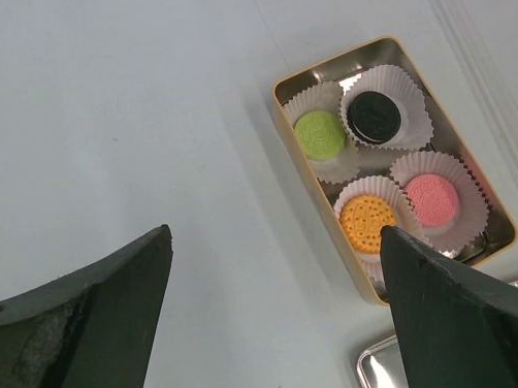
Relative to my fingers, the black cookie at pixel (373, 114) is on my right.
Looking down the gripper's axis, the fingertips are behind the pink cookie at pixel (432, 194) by 12.4 cm.
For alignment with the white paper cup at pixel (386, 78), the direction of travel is right.
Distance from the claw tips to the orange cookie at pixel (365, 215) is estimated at 18.4 cm.
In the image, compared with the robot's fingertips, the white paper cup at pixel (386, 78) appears higher.
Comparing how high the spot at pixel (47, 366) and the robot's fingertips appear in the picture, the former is lower.
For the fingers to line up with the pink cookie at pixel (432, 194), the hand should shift 12.8 cm to the right.
